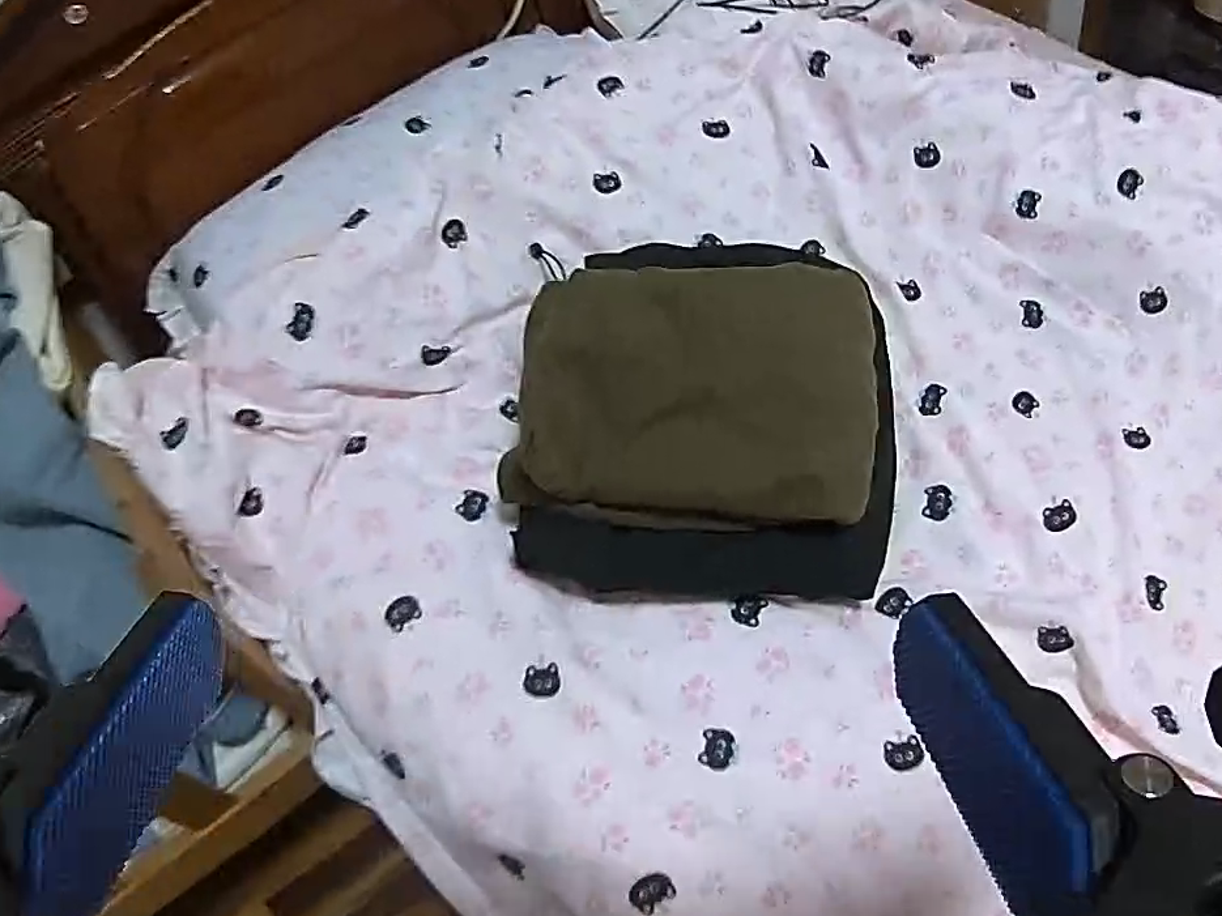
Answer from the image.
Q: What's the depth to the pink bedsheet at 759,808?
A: around 18.8 inches
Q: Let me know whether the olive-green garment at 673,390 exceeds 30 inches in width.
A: no
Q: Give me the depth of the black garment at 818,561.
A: around 22.0 inches
